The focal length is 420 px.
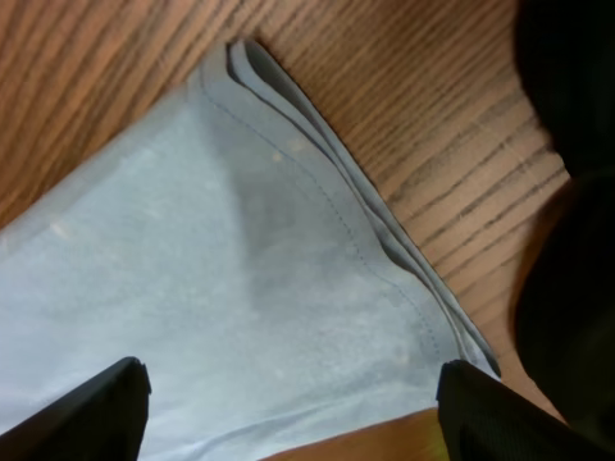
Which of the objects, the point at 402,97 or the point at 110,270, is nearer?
the point at 402,97

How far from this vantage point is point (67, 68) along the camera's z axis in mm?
135

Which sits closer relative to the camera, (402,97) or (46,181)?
(402,97)

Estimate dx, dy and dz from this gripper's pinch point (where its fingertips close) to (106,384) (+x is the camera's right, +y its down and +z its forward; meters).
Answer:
(-0.034, -0.006, -0.019)

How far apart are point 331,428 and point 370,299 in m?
0.095

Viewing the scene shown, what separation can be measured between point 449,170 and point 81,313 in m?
0.177

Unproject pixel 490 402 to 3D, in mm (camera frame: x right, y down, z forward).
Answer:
(33, 31, 75)

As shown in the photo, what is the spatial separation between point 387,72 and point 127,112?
8.9 centimetres

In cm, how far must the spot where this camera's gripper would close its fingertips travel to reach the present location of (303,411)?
14.3

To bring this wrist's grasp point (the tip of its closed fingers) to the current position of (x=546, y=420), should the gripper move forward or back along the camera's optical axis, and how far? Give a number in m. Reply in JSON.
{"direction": "back", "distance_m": 0.029}

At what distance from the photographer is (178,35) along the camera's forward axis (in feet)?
0.418

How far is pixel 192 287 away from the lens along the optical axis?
0.182 m

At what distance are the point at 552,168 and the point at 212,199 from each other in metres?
0.121

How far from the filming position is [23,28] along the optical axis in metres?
0.128

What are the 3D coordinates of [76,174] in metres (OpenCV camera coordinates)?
(-0.087, -0.021, 0.152)

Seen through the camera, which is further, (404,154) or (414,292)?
(414,292)

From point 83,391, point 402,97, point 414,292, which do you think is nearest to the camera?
point 83,391

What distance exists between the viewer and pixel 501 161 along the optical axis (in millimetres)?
144

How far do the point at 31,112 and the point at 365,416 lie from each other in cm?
20.7

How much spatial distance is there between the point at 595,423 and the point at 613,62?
138mm

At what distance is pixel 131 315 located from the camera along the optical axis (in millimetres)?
194

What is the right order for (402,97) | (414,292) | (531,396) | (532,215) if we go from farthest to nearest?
(531,396)
(414,292)
(532,215)
(402,97)

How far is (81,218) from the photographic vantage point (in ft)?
0.528

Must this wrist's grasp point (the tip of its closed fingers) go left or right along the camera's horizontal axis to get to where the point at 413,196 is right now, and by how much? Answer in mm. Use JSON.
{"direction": "right", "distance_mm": 42}

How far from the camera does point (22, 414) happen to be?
24.8 centimetres

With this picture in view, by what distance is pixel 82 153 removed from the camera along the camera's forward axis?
0.498ft

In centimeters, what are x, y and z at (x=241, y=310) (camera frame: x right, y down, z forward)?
(-3.0, 3.6, 18.8)
